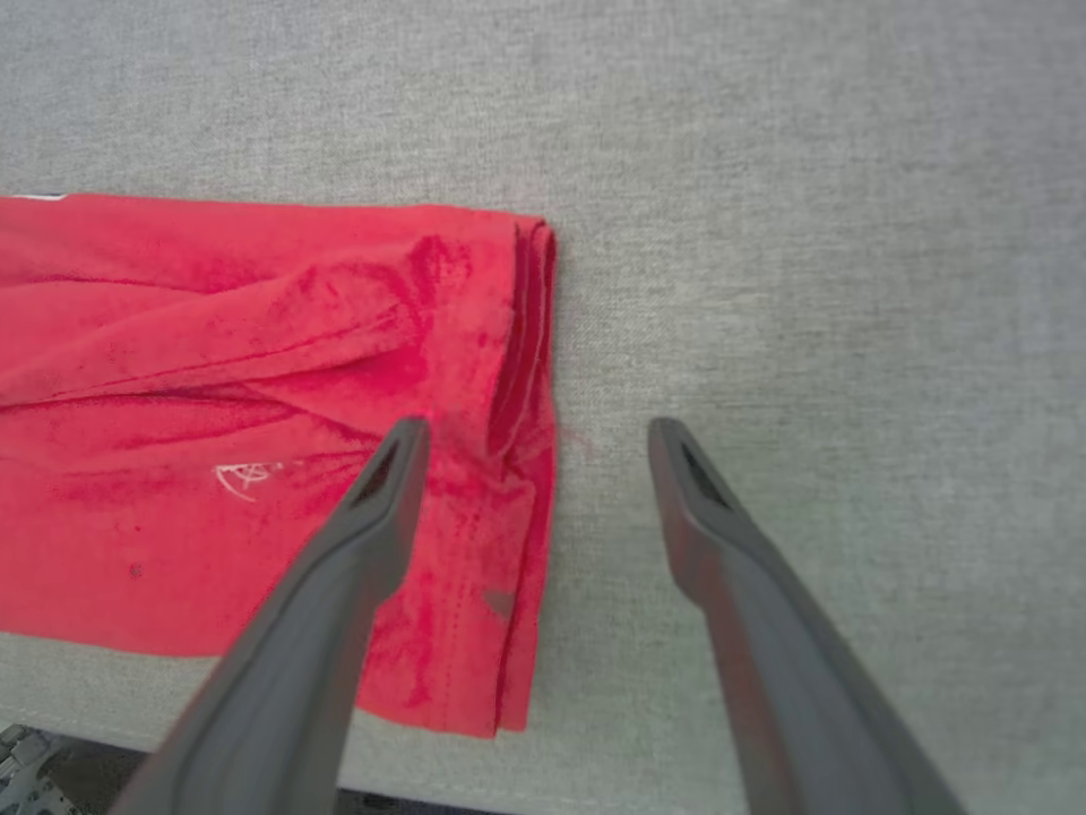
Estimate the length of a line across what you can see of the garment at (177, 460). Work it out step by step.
Real size ≈ 13.4 cm
Edges: (171, 655), (187, 202)
Apparent size = sqrt((187 - 171)^2 + (655 - 202)^2) = 453 px
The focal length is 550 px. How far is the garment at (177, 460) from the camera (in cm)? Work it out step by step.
Depth = focal length * real size / apparent size = 550 * 13.4 / 453 = 16.3 cm
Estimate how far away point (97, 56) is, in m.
0.18
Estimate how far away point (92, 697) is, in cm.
17.6
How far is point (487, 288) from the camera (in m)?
0.13
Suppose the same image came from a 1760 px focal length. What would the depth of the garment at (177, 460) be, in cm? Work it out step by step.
Depth = focal length * real size / apparent size = 1760 * 13.4 / 453 = 52.1 cm
